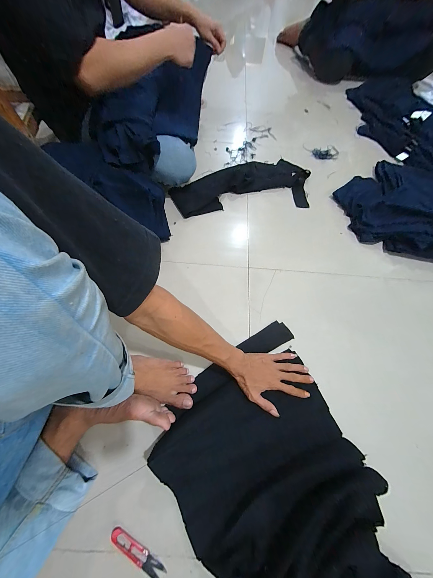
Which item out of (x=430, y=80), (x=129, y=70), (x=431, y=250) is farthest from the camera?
(x=430, y=80)

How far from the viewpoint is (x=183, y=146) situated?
619 millimetres

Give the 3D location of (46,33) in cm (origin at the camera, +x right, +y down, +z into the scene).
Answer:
(-37.8, -56.0, 47.7)

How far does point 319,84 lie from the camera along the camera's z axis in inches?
55.84

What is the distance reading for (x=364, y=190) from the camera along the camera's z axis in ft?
2.503

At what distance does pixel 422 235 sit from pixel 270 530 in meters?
0.841

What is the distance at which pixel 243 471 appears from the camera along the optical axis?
0.371m

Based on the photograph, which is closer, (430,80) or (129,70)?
(129,70)

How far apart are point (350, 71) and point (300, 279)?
1523mm

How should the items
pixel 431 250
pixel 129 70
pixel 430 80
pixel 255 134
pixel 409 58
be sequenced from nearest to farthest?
pixel 129 70
pixel 431 250
pixel 255 134
pixel 409 58
pixel 430 80

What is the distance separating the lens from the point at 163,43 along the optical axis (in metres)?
0.583

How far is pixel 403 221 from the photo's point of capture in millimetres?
688

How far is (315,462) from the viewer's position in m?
0.394

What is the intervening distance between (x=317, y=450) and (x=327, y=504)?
78 mm

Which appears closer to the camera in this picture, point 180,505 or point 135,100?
point 180,505

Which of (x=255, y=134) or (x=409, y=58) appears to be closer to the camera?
(x=255, y=134)

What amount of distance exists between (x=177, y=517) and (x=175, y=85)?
1.201 m

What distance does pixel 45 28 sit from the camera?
0.476 m

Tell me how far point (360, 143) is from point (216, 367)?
1.181 meters

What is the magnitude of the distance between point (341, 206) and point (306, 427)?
28.15 inches

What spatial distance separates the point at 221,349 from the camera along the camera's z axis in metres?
0.374

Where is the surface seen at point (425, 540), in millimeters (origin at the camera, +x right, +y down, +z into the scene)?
(367, 446, 356)

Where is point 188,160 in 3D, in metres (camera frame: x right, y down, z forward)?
(-0.085, -0.376, 0.637)
